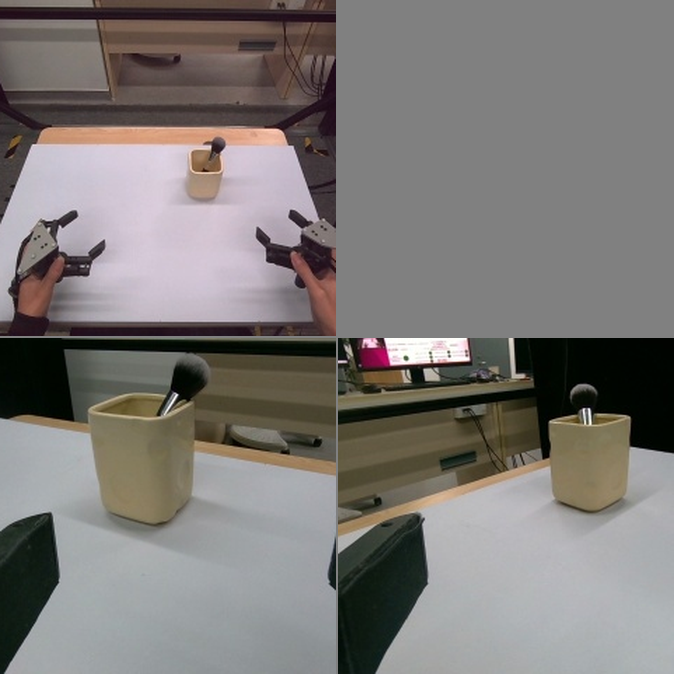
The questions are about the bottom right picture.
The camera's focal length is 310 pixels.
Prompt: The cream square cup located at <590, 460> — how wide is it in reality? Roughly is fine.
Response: 99mm

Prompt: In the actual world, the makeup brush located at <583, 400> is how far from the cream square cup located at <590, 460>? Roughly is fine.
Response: 102mm

